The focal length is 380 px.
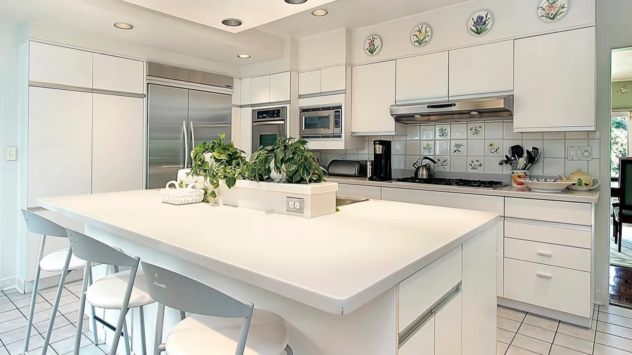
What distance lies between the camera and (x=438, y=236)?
4.48 ft

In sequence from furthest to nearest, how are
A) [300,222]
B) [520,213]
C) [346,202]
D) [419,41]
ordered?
[419,41] → [520,213] → [346,202] → [300,222]

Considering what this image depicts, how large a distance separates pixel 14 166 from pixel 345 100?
2.96 meters

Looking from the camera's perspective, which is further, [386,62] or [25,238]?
[386,62]

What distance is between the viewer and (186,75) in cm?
392

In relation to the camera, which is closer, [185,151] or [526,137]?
[526,137]

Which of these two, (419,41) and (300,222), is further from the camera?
(419,41)

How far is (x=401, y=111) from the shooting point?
11.3 feet

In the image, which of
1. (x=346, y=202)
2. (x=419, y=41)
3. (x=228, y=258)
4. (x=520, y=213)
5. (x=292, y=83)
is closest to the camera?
(x=228, y=258)

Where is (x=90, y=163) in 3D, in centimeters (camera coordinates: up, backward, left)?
(12, -330, 195)

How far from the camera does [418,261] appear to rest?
1089mm

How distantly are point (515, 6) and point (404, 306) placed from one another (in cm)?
280

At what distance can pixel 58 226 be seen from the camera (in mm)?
1841

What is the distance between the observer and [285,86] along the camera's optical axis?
4.19 m

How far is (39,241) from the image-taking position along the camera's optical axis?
3.11m

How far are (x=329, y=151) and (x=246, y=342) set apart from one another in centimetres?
356

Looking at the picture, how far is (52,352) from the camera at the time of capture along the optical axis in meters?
2.15

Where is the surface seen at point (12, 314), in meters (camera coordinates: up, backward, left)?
(-0.96, -2.67, 2.13)

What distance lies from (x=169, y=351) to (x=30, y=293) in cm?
277

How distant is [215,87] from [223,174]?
2.41 meters

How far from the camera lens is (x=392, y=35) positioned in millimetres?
3607

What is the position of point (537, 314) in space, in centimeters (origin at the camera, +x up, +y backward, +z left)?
(-98, -273, -159)

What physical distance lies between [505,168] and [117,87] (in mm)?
3510
